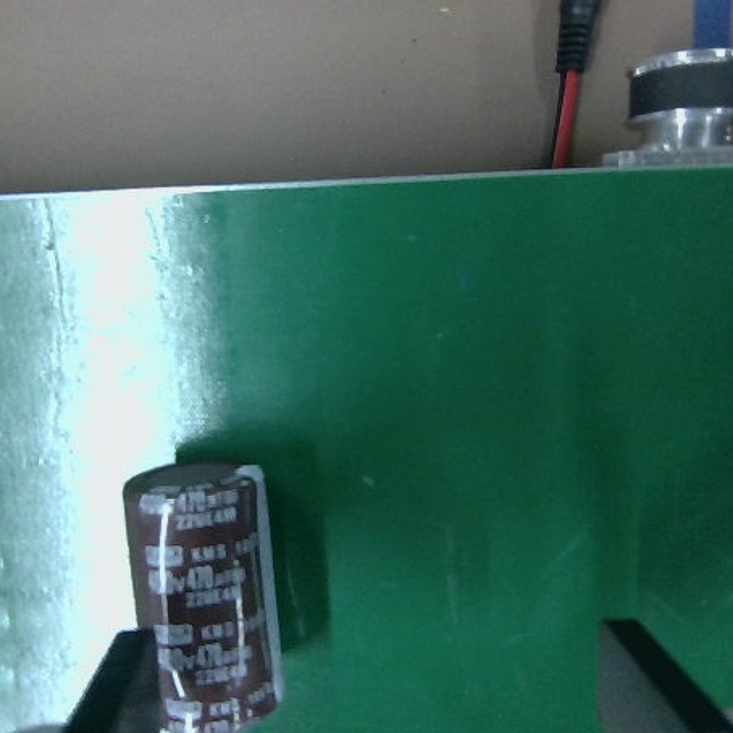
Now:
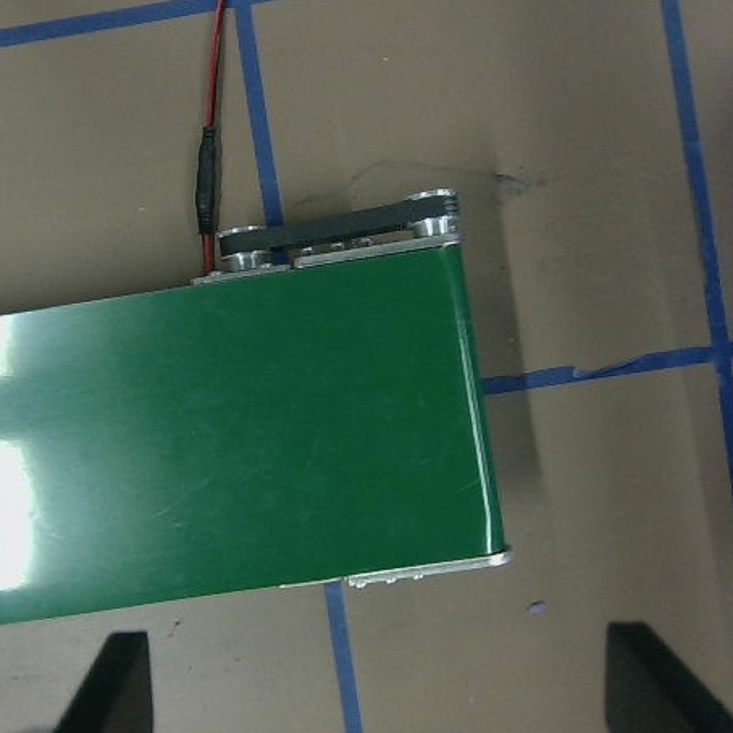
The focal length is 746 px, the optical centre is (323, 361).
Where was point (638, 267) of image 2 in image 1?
out of view
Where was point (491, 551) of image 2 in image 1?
out of view
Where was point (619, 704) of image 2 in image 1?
on the gripper
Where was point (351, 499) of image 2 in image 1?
out of view
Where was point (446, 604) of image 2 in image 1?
out of view
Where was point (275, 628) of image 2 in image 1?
out of view
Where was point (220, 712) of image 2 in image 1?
out of view
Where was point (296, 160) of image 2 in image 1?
out of view
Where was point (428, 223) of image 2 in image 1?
out of view
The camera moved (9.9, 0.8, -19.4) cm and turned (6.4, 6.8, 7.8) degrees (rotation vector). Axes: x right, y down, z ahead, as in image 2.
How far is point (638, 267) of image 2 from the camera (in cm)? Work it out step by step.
In image 1: out of view, so can't triangulate
Depth by eye ≈ 41.7 cm
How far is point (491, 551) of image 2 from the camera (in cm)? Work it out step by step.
In image 1: out of view, so can't triangulate
Depth by eye ≈ 35.4 cm
